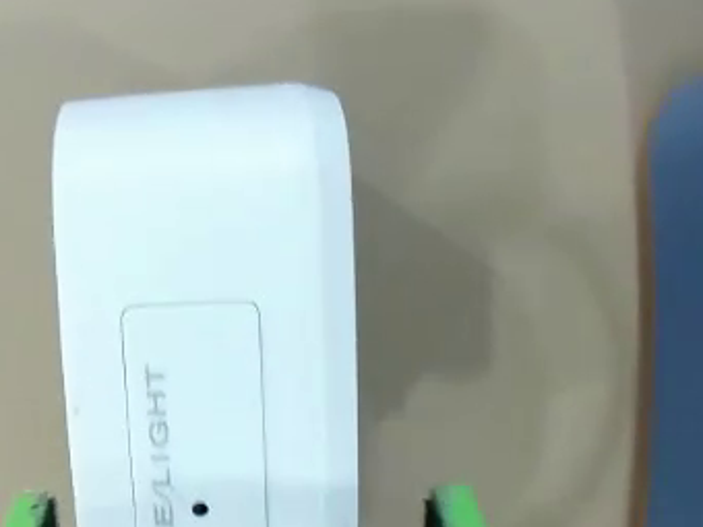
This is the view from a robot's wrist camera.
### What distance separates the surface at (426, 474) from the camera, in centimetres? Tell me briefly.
Somewhere near 19.6 cm.

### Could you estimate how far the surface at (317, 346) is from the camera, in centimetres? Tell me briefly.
11.7 cm, roughly.

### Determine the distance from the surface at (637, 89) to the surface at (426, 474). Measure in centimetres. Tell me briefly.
About 12.5 cm apart.

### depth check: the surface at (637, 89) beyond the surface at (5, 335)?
Yep

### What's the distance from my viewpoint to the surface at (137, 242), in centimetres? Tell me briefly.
11.1 cm.

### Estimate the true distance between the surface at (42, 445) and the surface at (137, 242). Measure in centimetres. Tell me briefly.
About 9.1 cm.

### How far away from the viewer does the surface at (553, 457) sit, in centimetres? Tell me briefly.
20.5 cm or so.

